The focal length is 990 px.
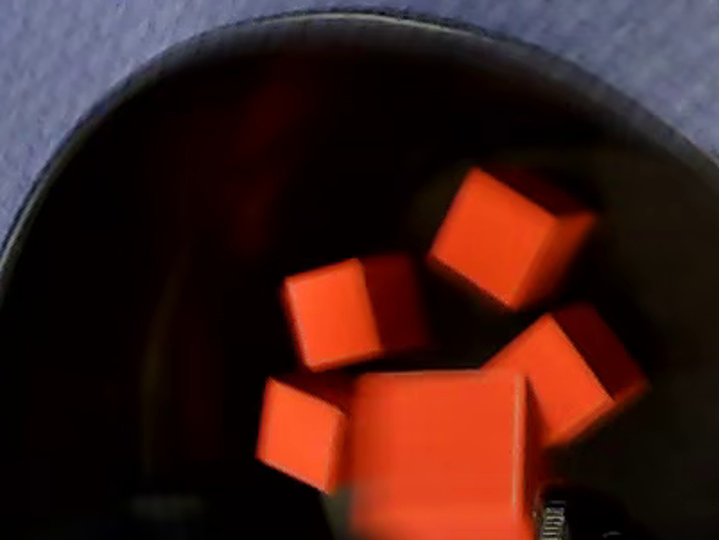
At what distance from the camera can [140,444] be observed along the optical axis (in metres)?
0.213

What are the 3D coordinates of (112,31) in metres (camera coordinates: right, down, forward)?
(-0.063, -0.060, 0.234)

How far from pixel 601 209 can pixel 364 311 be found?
47 mm

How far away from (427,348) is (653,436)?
47mm

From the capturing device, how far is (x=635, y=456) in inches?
6.90

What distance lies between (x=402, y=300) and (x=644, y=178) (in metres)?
0.051

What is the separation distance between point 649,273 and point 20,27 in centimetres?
17.8

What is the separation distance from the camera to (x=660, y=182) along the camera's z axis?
0.168 metres

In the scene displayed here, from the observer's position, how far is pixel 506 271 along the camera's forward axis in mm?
168

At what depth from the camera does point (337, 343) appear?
0.591 ft

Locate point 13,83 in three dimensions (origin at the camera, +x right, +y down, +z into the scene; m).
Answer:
(-0.096, -0.052, 0.250)

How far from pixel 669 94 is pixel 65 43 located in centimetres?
15.2

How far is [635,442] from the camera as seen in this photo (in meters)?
0.175

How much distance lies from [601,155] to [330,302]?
56mm

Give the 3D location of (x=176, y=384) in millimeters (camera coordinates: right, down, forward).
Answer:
(-40, 25, 213)

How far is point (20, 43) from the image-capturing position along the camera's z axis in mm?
249

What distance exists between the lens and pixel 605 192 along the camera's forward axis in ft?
0.576

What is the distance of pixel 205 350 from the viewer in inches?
8.33
